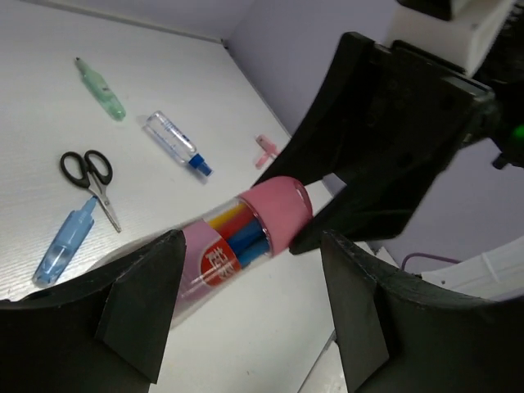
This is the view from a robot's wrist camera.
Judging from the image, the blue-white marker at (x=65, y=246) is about 11.3 centimeters long.
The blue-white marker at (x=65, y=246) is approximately 2.5 centimeters in width.
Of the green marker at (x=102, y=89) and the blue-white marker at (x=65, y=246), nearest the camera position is the blue-white marker.
